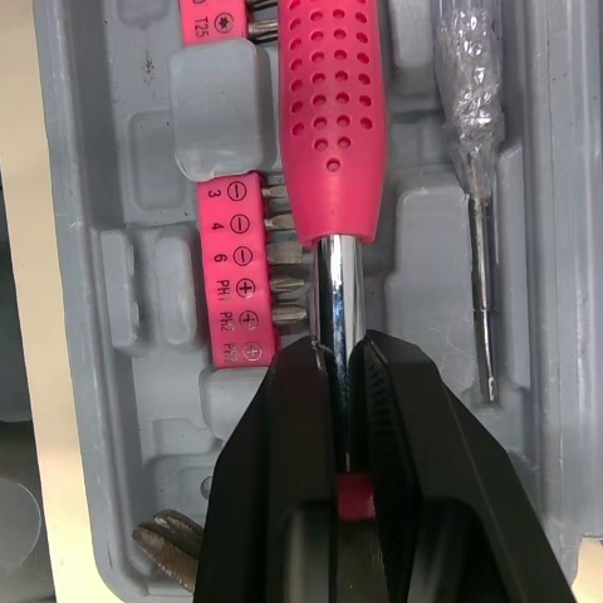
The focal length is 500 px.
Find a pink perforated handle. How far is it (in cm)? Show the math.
Position in the image: (329, 50)
Opposite edges: (280, 122), (384, 121)
Apparent size = √((384 - 280)² + (122 - 121)²) = 104 px
Physical size ≈ 2.1 cm
Depth = focal length · physical size / apparent size = 500 · 2.1 / 104 = 10.1 cm
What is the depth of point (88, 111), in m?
0.12
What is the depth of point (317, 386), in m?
0.07
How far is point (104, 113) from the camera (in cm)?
12.5
